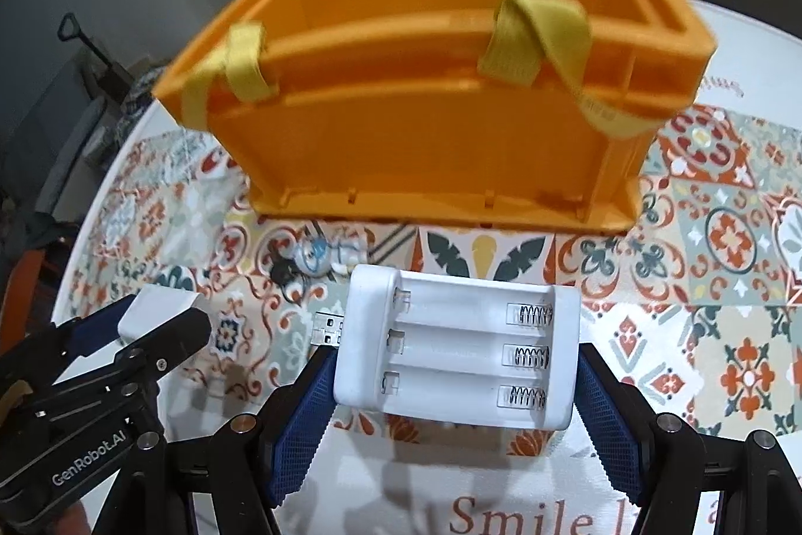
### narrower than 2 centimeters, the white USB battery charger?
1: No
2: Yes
1

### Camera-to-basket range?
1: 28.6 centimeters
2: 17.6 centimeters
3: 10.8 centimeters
2

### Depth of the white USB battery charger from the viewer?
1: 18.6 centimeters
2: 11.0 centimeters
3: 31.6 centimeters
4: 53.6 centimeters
2

